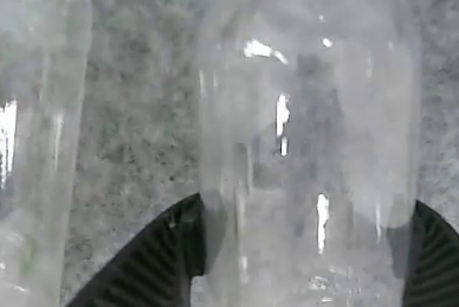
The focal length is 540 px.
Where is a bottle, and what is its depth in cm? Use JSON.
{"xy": [309, 62], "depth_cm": 12.7}
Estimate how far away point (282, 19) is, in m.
0.125
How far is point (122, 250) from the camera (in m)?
0.107
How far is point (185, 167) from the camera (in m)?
0.142
